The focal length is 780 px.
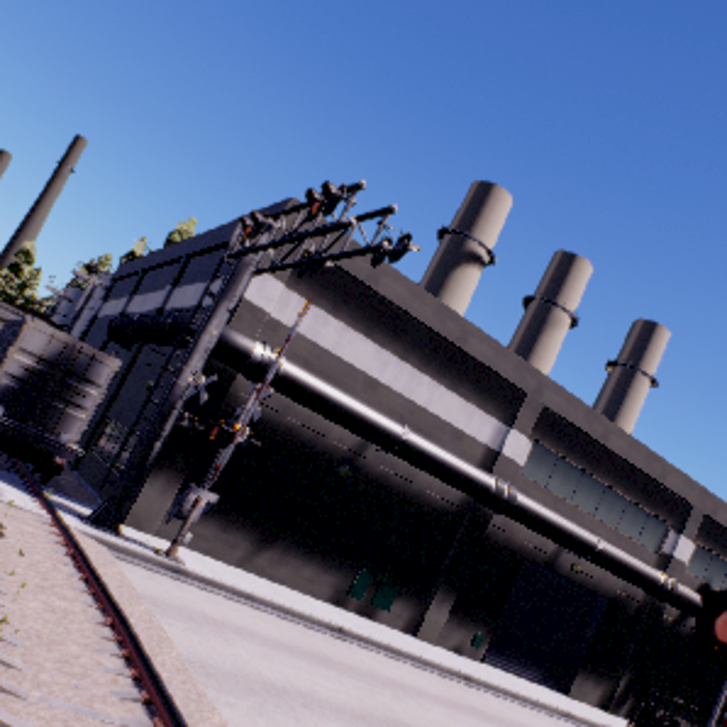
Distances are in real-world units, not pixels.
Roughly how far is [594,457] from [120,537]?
18.9m

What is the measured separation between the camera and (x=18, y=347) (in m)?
21.6

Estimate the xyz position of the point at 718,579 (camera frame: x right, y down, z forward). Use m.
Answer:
(16.98, 10.36, 34.84)

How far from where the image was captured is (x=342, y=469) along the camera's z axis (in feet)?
84.9

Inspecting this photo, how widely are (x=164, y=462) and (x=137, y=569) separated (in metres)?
5.18

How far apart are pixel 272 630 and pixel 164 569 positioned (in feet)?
10.8

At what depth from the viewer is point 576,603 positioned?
31.2m

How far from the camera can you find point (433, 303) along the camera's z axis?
27067 millimetres

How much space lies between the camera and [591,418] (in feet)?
99.8

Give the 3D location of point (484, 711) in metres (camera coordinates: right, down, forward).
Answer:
(3.27, 9.45, 20.08)

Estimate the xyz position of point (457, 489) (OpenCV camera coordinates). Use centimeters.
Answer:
(334, 448, 2684)

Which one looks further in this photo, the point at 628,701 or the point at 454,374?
the point at 628,701

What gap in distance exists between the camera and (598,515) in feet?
103

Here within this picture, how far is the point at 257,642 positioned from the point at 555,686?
1938cm

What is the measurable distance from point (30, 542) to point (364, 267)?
13870 mm

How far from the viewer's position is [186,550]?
23.5 meters

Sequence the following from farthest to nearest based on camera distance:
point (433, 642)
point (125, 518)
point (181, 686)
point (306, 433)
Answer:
point (433, 642) → point (306, 433) → point (125, 518) → point (181, 686)

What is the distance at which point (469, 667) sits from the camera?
25965 mm

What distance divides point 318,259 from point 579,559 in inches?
759

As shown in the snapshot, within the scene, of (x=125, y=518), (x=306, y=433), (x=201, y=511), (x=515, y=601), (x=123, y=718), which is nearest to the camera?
(x=123, y=718)

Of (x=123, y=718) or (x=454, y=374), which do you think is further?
(x=454, y=374)

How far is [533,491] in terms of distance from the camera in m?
29.6

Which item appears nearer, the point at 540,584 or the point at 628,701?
the point at 540,584
